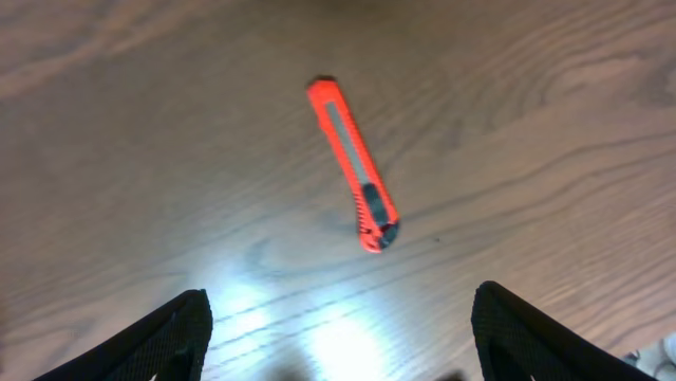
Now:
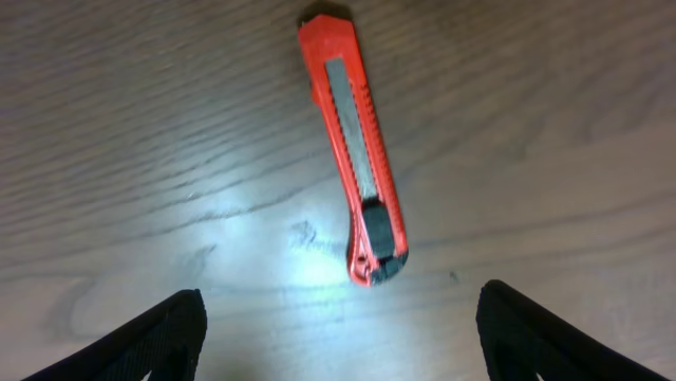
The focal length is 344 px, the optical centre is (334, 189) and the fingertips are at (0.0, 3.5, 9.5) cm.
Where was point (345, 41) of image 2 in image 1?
[333, 92]
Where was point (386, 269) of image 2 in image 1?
[386, 235]
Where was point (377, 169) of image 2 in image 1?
[366, 164]
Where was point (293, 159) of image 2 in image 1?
[314, 167]
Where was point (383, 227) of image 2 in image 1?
[378, 201]
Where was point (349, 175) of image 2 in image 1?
[349, 169]
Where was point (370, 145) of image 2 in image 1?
[358, 148]
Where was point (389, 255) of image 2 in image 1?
[386, 224]
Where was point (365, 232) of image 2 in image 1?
[367, 209]
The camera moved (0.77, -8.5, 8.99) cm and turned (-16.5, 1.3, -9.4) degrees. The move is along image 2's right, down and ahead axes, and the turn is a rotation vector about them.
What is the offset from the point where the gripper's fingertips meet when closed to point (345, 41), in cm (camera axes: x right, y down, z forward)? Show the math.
Same point in image 1: (333, 92)
Lens distortion: small
Without the rotation = (333, 92) rotated by (16.5, -1.3, 9.4) degrees = (351, -27)
Parallax in y = -27 - 41 = -68 px
Pixels from centre = -27 - 189 = -216 px
Depth = (focal length * move down - pixels from centre * move ahead) / parallax = (344 * (-8.5) - (-216) * 8.99) / (-68) = (-2924 - (-1941.84)) / (-68) = -982.16 / (-68) = 14.4 cm
Right of the camera = (x - centre x) * depth / focal length = (345 - 334) * 14.4 / 344 = 0.5 cm
Down from the camera = (y - centre y) * depth / focal length = (41 - 189) * 14.4 / 344 = -6.2 cm
From the fingertips = (right, down, depth) - fingertips = (0.5, -6.2, 14.4) - (0.0, 3.5, 9.5) = (0.5, -9.7, 4.9) cm
Is that point where the fingertips would close? no
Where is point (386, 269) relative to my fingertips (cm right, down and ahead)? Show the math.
Same point in image 1: (386, 235)
Lens distortion: small
Without the rotation = (386, 235) rotated by (16.5, -1.3, 9.4) degrees = (378, 143)
Parallax in y = 143 - 269 = -126 px
Pixels from centre = 143 - 189 = -46 px
Depth = (focal length * move down - pixels from centre * move ahead) / parallax = (344 * (-8.5) - (-46) * 8.99) / (-126) = (-2924 - (-413.54)) / (-126) = -2510.46 / (-126) = 19.9 cm
Right of the camera = (x - centre x) * depth / focal length = (386 - 334) * 19.9 / 344 = 3.0 cm
Down from the camera = (y - centre y) * depth / focal length = (269 - 189) * 19.9 / 344 = 4.6 cm
From the fingertips = (right, down, depth) - fingertips = (3.0, 4.6, 19.9) - (0.0, 3.5, 9.5) = (3.0, 1.1, 10.4) cm
Is that point where the fingertips would close? no
